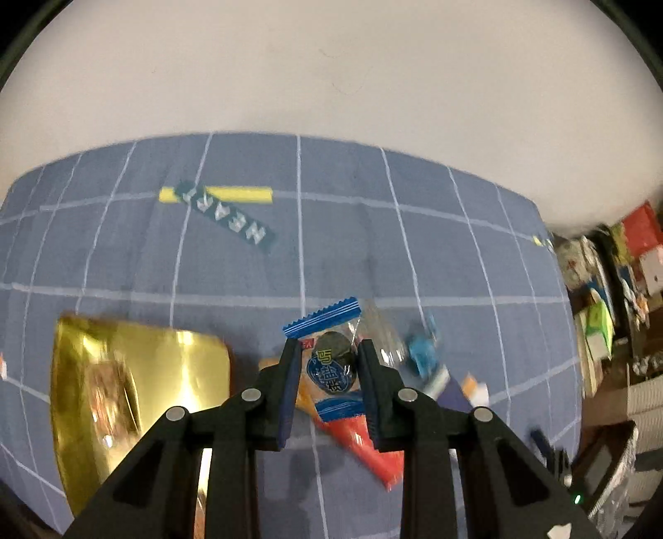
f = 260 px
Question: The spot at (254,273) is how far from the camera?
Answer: Close to 235 millimetres.

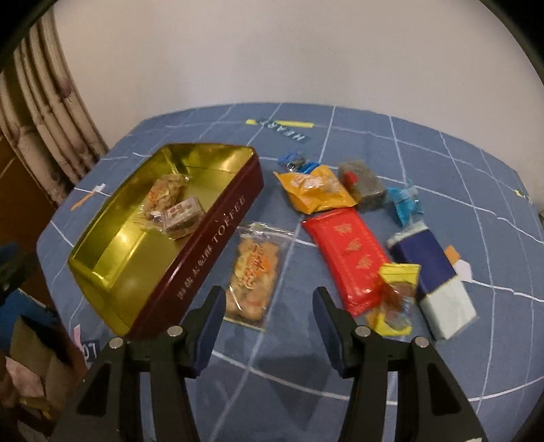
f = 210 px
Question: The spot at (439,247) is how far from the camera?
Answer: Close to 157 millimetres.

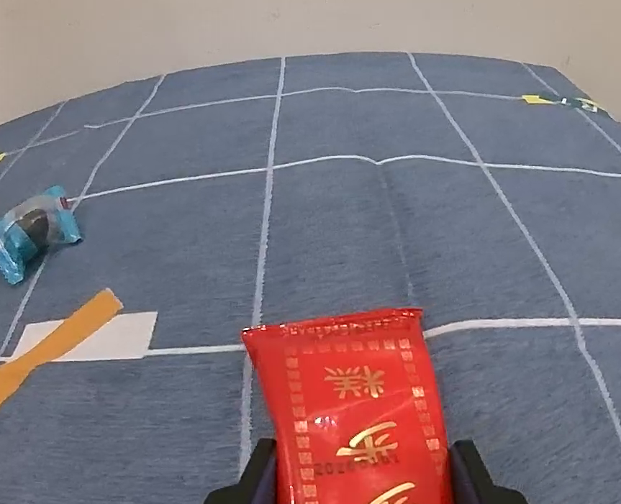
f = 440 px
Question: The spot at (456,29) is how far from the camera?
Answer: Close to 410 millimetres.

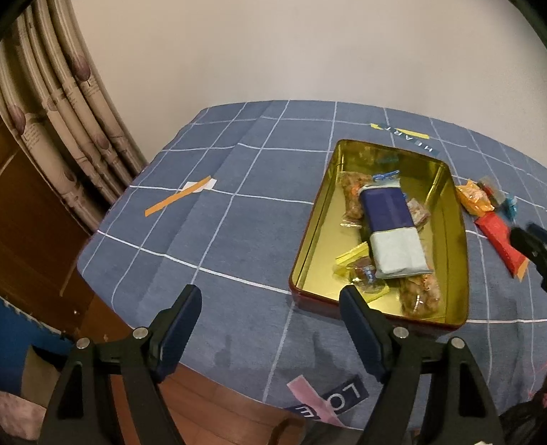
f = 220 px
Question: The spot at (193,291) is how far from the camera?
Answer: Close to 97 millimetres.

